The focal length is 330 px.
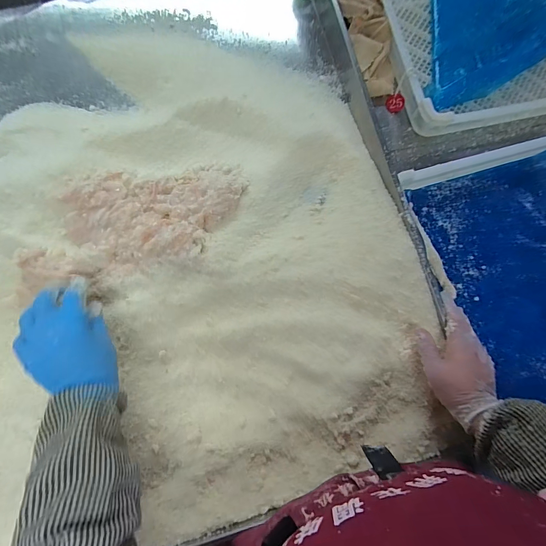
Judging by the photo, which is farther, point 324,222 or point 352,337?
point 324,222

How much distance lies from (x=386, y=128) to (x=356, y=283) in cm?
34.1

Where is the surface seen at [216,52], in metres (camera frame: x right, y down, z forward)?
(-0.108, -0.419, 0.624)

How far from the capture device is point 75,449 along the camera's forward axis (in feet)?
1.11

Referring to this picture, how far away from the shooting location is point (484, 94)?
641 millimetres

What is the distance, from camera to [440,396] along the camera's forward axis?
462mm

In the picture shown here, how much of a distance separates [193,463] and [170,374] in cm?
13.3

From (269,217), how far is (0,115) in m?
0.53

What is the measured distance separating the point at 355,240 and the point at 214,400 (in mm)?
343

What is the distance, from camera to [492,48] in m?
0.65

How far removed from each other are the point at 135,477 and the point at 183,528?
15.5 cm

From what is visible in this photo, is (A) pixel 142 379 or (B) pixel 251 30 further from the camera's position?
(B) pixel 251 30

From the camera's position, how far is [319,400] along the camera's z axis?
49.8cm

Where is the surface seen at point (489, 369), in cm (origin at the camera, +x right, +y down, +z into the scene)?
(30.7, 13.6, 46.5)

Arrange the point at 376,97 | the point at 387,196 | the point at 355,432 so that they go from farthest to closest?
the point at 376,97 > the point at 387,196 > the point at 355,432

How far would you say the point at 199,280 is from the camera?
517 millimetres

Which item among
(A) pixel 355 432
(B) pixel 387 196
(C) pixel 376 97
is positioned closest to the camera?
(A) pixel 355 432

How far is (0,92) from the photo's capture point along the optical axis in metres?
0.61

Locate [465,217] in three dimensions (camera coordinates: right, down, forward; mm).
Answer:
(356, -102, 607)

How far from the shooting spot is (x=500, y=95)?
25.62 inches

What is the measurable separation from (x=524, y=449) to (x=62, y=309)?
1.871ft

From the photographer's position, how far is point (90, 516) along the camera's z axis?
316 mm

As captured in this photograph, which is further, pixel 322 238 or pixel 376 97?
pixel 376 97
